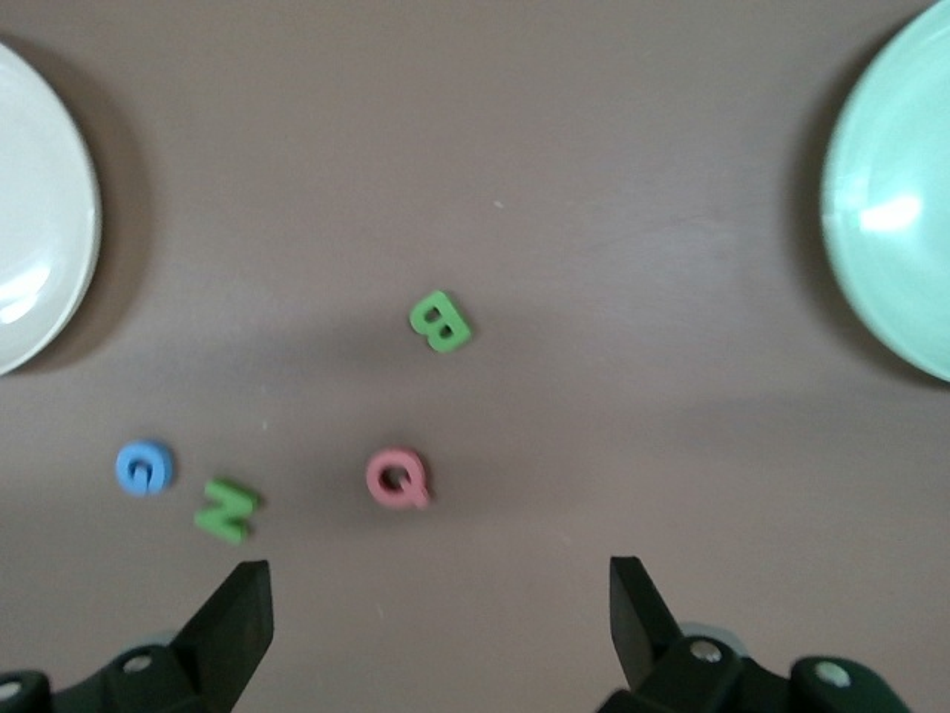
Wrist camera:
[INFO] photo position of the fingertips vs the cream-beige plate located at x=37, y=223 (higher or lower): Lower.
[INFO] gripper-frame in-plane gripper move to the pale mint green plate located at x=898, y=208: 22 cm to the right, then 12 cm up.
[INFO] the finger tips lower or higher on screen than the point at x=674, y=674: Higher.
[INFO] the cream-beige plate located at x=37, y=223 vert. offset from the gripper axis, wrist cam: 12 cm up.
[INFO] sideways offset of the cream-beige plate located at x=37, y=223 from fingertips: 25 cm to the left.
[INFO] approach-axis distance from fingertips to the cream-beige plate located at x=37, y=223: 19 cm.
